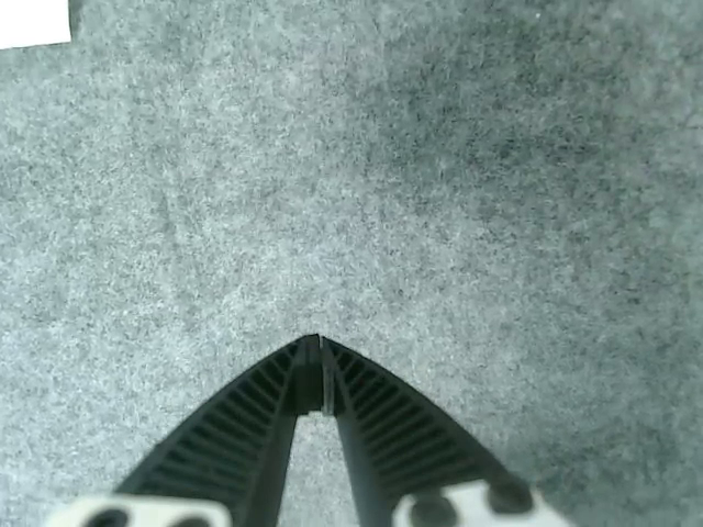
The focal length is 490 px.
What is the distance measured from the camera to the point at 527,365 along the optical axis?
20.4cm

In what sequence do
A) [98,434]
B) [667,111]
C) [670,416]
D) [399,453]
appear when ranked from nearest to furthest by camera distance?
[399,453] → [667,111] → [670,416] → [98,434]

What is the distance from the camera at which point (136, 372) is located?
0.708ft

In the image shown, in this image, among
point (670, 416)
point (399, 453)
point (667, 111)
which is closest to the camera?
point (399, 453)

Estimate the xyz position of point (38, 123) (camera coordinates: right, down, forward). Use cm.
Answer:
(-12.0, -5.4, 19.2)

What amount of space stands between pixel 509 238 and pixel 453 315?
0.124 feet

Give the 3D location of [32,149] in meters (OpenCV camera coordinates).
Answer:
(-0.125, -0.045, 0.195)

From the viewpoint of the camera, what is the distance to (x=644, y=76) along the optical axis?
0.18 metres

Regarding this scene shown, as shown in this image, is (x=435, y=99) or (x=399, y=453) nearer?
(x=399, y=453)

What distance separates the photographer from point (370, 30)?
178 mm

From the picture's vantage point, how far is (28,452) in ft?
0.75

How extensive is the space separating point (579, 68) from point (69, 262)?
211 millimetres

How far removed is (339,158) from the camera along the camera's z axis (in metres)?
0.19

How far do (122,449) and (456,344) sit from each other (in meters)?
0.16

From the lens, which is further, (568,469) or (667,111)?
(568,469)

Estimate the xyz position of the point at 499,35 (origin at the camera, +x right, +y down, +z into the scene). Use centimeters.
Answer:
(5.2, -8.1, 17.6)

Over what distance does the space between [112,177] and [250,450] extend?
149mm

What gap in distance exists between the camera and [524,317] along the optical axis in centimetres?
20.0

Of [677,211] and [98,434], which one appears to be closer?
[677,211]

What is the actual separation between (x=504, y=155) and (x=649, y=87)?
5.5 cm

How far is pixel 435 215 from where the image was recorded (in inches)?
7.59

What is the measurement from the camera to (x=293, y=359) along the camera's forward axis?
11.8 cm

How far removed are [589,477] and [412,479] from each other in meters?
0.17
